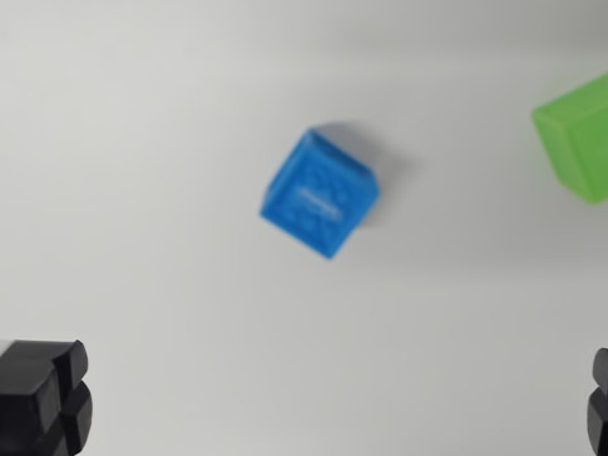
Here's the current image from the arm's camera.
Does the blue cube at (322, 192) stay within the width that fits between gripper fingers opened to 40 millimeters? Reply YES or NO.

NO

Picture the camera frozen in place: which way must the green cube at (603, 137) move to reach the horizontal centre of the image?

Left

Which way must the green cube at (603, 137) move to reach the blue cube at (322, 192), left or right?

Left

